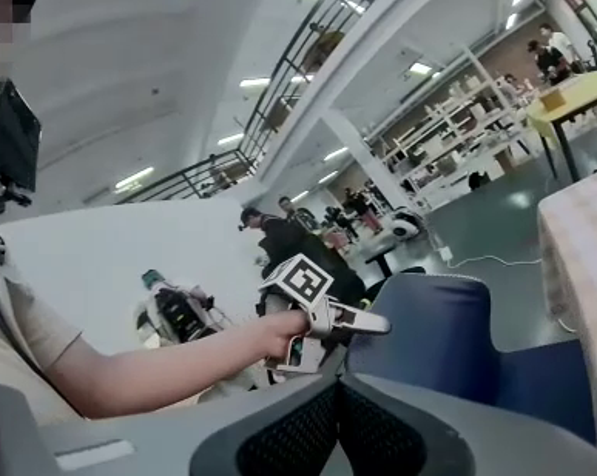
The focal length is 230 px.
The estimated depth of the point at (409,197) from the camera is 3.62 m.
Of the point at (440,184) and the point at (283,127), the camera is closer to the point at (440,184).
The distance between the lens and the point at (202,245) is 2.80 m.
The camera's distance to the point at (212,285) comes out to 2.63 m.
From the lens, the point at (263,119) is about 4.85 m away.
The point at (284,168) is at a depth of 4.97 m.
